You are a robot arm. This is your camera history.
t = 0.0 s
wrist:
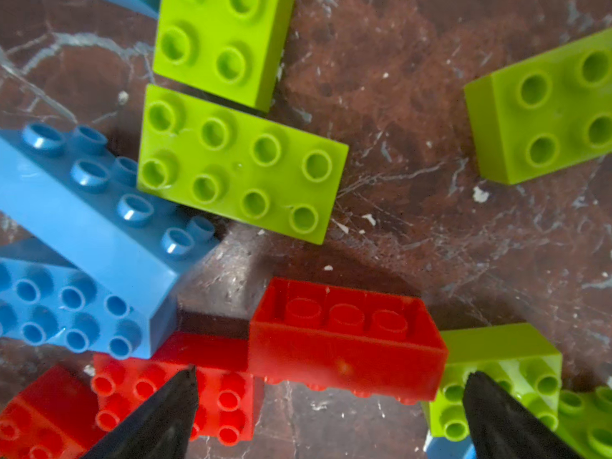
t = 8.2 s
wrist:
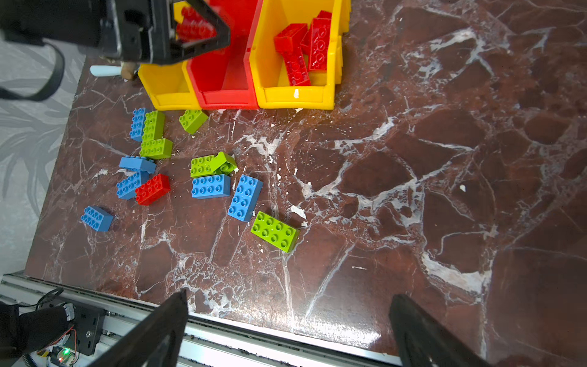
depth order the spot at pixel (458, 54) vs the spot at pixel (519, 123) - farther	The spot at pixel (458, 54)
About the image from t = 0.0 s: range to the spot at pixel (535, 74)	2.8 inches
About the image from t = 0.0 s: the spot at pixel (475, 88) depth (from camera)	3.4 inches
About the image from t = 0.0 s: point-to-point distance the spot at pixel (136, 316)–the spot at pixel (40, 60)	3.7 inches
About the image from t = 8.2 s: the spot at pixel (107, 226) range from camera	17.1 inches
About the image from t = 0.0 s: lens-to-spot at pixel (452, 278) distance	4.4 inches
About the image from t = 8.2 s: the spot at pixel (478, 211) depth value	9.2 inches
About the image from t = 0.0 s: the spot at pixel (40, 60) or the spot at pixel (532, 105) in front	The spot at pixel (532, 105)
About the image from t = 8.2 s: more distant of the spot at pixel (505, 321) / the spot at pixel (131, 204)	The spot at pixel (131, 204)
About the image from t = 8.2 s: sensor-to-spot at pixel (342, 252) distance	10.7 inches
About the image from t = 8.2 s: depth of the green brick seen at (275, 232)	11.4 inches
